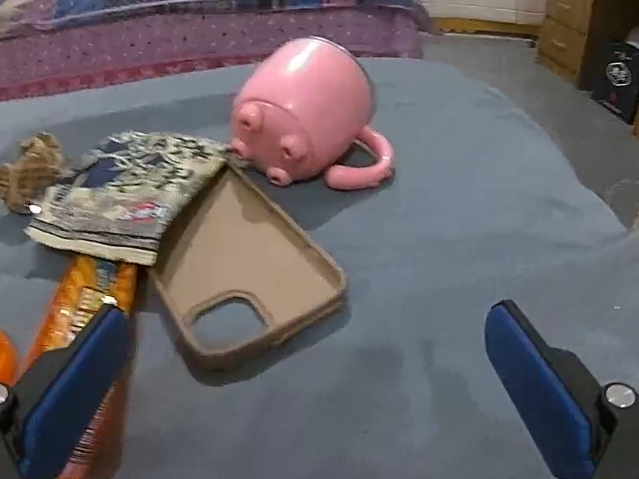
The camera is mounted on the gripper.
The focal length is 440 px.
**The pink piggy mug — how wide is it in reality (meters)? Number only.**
0.090

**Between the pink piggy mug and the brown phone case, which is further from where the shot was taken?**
pink piggy mug

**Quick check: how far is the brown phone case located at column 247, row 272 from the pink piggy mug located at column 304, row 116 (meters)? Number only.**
0.091

